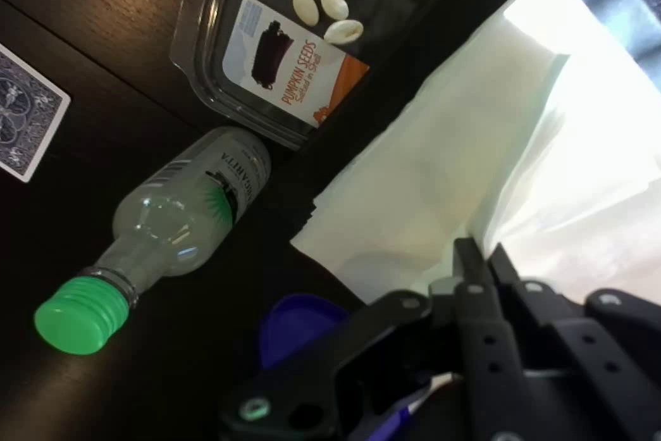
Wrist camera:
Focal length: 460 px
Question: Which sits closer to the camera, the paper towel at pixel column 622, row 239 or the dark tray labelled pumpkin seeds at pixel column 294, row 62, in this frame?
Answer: The paper towel.

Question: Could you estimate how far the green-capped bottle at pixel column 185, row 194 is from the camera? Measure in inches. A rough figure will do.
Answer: 9 in.

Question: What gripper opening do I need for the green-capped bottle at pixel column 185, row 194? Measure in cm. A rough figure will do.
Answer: 4 cm.

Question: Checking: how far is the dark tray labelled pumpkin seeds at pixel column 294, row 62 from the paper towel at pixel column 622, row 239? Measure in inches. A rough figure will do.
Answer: 8 in.

